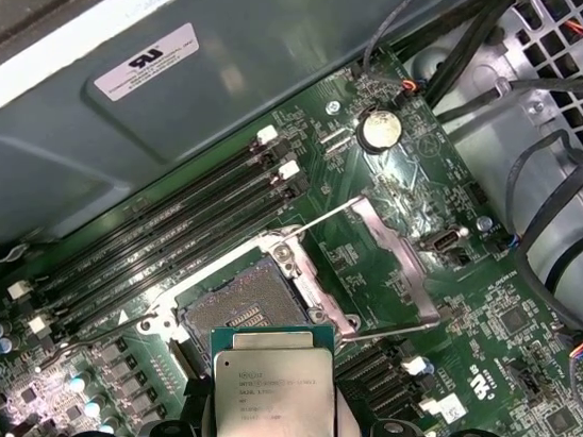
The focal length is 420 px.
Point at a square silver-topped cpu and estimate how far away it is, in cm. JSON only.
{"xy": [275, 393], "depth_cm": 14.5}
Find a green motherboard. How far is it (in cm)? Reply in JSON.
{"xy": [492, 354], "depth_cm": 22.1}
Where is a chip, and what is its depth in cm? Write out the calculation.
Pixel: (516, 319)
Edge pixels: (503, 325), (526, 314)
Span in the image = √((526 − 503)² + (325 − 314)²) = 25 px
Actual span ≈ 1.3 cm
Distance = focal length × actual span / span in the image = 420 × 1.3 / 25 = 21.8 cm
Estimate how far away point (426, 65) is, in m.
0.24
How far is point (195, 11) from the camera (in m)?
0.10
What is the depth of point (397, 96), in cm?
22.1
